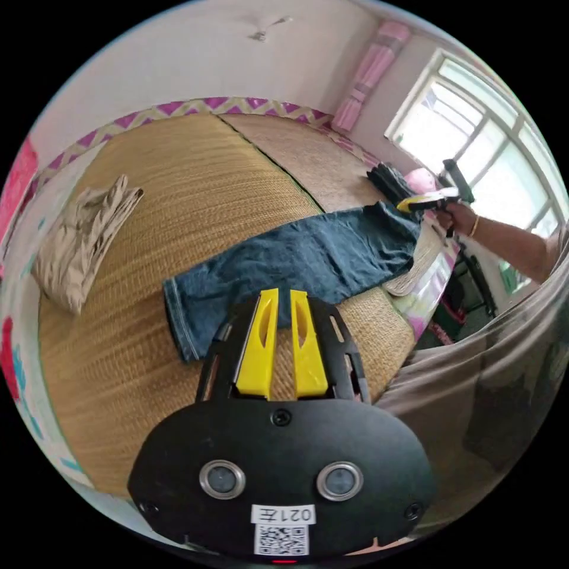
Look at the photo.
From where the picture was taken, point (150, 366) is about 220 mm away.
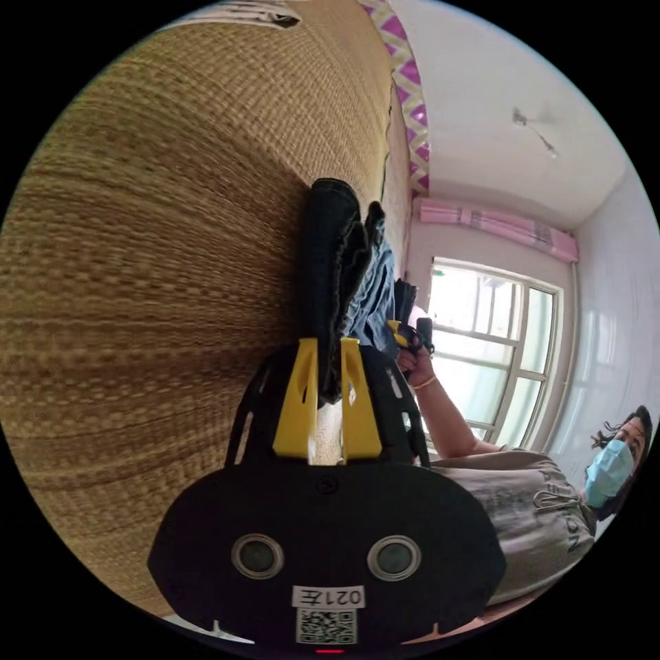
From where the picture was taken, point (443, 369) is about 2060 mm away.
